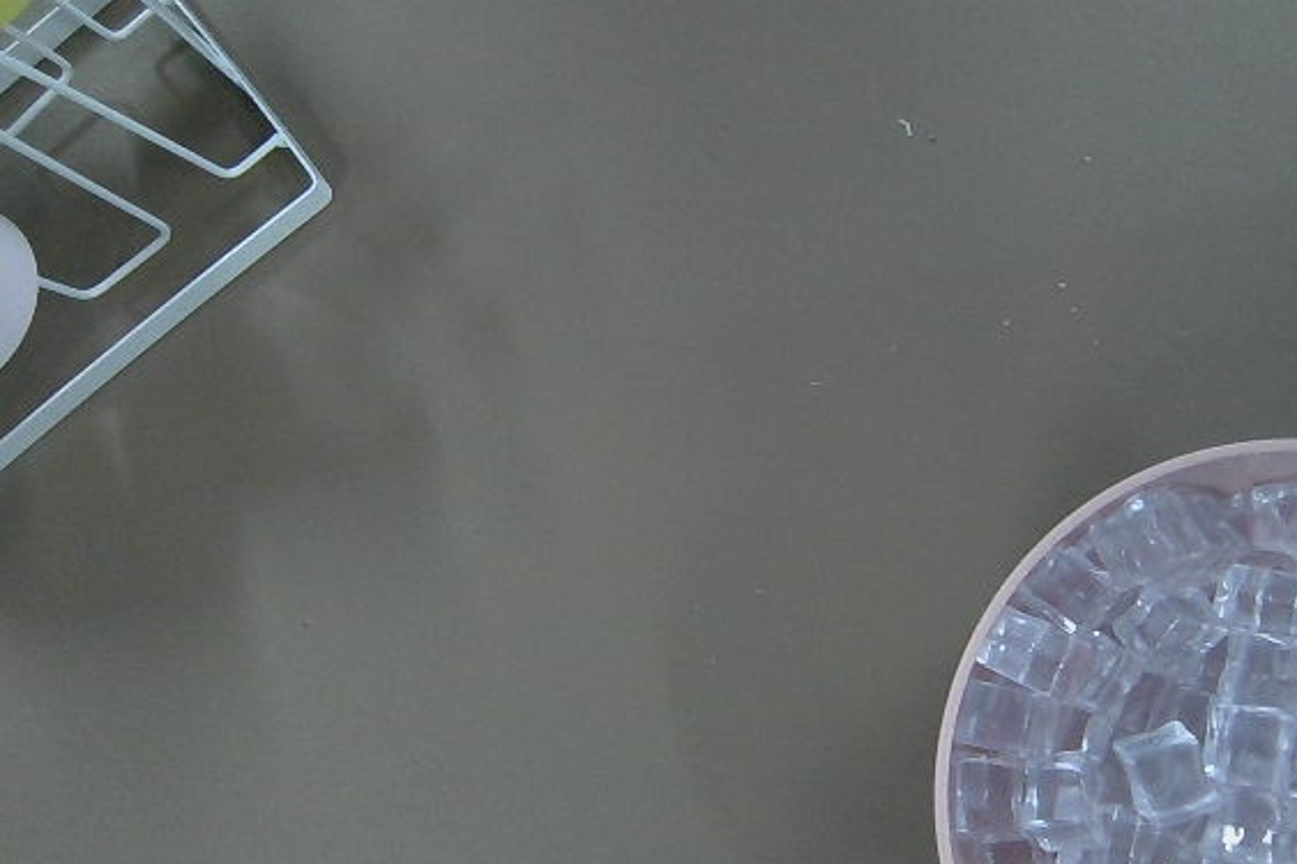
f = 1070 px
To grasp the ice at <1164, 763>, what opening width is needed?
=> 0.9 inches.
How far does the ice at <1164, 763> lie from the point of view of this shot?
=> 12.7 inches.
